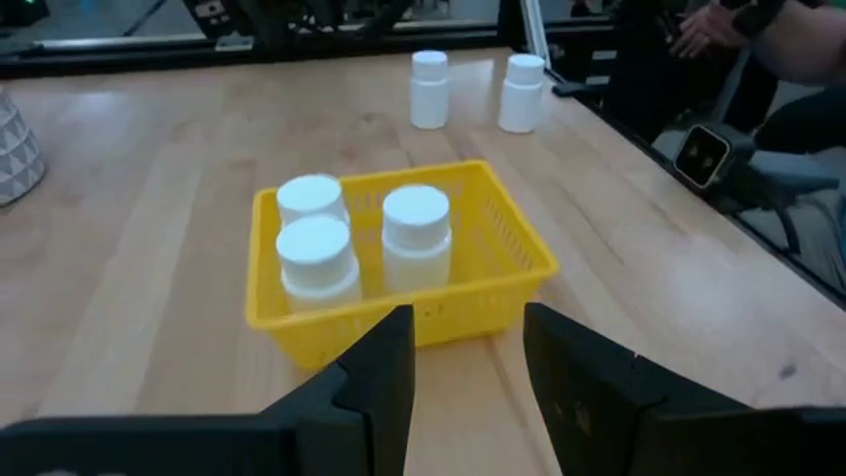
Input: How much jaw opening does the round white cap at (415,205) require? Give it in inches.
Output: Roughly 1.3 inches.
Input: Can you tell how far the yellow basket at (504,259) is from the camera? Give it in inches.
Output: Roughly 10.1 inches.
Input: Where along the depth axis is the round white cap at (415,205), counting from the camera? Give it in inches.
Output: Roughly 8.7 inches.
